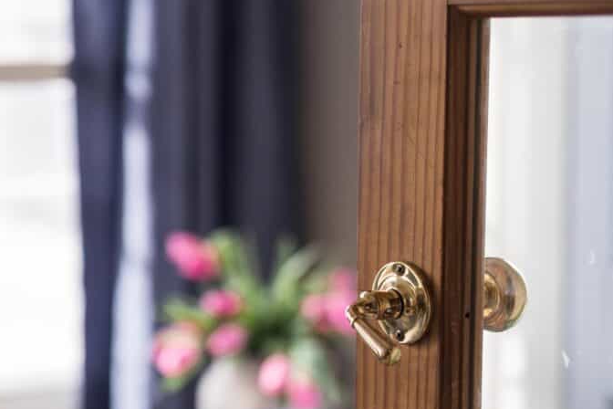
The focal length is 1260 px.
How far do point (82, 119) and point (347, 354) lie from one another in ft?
2.45

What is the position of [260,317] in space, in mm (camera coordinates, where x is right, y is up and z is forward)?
(-75, -184, 2052)

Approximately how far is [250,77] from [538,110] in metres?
1.66

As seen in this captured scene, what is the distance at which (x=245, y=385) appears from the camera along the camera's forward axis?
78.8 inches

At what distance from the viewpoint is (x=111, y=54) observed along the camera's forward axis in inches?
93.2

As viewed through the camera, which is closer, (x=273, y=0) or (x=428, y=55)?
(x=428, y=55)

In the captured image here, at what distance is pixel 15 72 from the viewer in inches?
89.3

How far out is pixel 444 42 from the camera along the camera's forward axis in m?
0.92

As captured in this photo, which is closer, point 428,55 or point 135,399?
point 428,55

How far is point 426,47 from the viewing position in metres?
0.93

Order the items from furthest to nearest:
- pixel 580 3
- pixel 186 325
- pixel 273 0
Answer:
pixel 273 0
pixel 186 325
pixel 580 3

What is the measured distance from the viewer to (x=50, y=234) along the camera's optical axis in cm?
237

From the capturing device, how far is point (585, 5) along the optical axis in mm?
856

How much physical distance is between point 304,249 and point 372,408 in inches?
67.1

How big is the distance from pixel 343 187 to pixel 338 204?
37 mm

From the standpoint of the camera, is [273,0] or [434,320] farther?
[273,0]

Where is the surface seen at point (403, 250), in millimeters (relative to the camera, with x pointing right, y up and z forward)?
(73, -35, 944)

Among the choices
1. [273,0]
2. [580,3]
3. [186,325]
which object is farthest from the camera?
[273,0]

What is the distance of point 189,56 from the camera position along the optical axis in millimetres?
2419

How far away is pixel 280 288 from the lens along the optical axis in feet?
6.87

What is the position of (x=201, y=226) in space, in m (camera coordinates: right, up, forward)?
(-0.21, -0.04, 2.47)

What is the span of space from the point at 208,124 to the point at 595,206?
64.2 inches

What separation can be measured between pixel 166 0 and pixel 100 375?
2.38 feet
